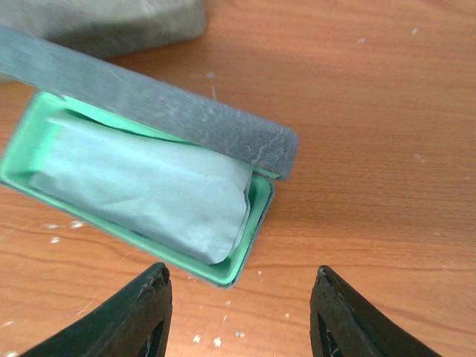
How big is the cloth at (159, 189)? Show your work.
Physical span ≈ 13.5 cm
Edges: (49, 150), (247, 220)
Apparent span = sqrt((247 - 49)^2 + (220 - 150)^2) = 210 px
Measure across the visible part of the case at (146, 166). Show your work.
Physical span ≈ 16.0 cm
Edges: (21, 120), (265, 211)
Apparent span = sqrt((265 - 21)^2 + (211 - 120)^2) = 260 px
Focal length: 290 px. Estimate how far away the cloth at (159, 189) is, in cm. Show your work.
Distance = focal length * physical span / apparent span = 290 * 13.5 / 210 = 18.6 cm
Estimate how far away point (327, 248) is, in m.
0.173
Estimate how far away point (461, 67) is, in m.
0.185
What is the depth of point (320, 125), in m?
0.185
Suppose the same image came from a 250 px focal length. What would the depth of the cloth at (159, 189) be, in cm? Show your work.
Distance = focal length * physical span / apparent span = 250 * 13.5 / 210 = 16.1 cm
